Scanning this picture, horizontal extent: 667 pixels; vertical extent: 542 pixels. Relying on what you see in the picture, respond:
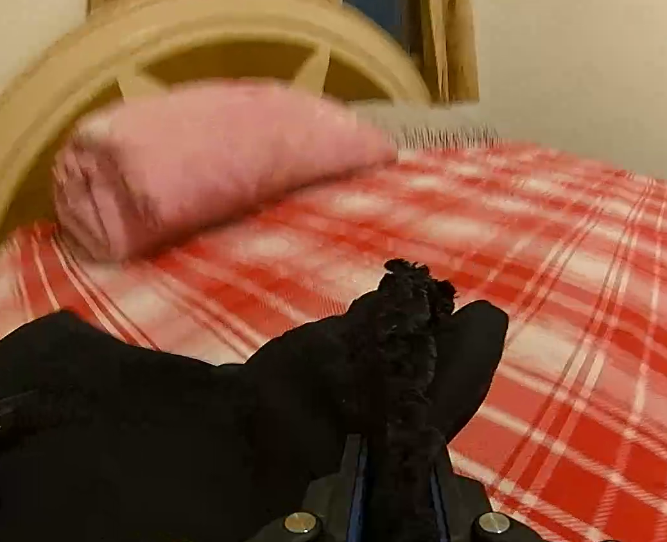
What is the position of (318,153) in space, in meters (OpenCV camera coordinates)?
(-0.027, -0.181, 0.576)

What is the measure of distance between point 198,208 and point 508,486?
41.4cm

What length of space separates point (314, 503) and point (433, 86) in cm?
140.3

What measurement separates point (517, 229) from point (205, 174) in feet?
1.201

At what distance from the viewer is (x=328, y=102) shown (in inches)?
25.17

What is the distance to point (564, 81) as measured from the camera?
1240 millimetres

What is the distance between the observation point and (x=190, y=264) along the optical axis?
0.367m

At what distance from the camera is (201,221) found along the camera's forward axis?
17.47 inches

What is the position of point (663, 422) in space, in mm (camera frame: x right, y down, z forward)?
(185, 78, 146)

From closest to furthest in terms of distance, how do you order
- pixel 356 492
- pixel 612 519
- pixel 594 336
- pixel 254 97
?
pixel 356 492 < pixel 612 519 < pixel 594 336 < pixel 254 97

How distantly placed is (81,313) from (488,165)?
2.246 feet

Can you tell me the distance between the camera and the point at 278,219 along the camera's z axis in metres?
0.456

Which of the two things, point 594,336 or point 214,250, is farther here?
point 214,250

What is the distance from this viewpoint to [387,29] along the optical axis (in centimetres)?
114.0

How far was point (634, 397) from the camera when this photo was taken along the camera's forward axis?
0.168 meters

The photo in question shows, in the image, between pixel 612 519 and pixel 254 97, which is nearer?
pixel 612 519

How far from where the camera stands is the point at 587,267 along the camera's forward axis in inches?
12.31

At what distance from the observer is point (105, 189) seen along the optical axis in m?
0.382

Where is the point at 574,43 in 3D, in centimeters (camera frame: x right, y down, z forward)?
(89.7, -97.5, 114.3)

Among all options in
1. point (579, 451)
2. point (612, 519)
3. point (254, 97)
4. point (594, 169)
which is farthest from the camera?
point (594, 169)

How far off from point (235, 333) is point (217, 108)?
15.04 inches

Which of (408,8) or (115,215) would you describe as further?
(408,8)

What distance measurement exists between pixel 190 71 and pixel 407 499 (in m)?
0.954
